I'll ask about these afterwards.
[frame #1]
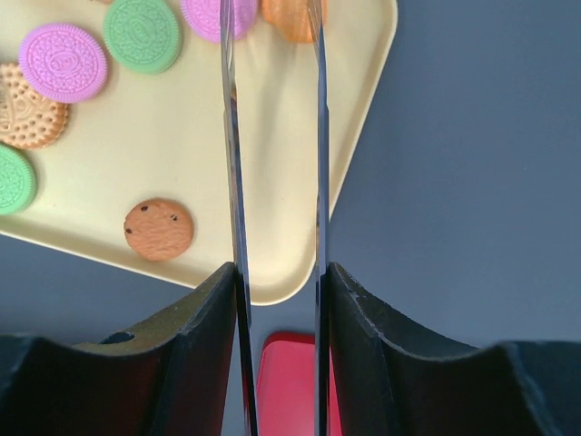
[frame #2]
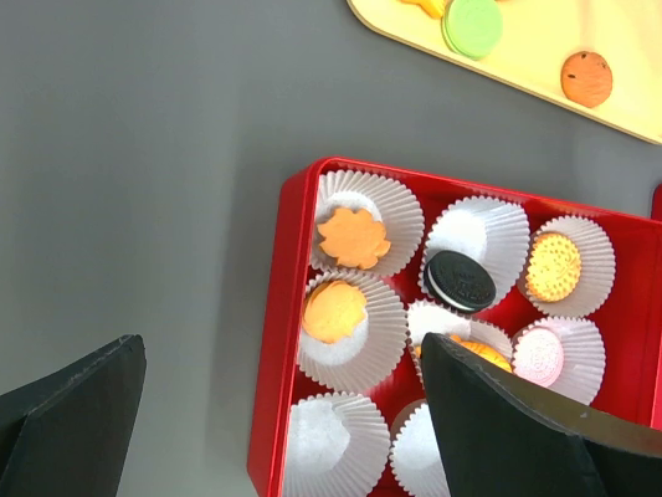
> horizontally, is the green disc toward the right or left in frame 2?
right
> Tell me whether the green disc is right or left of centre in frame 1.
left
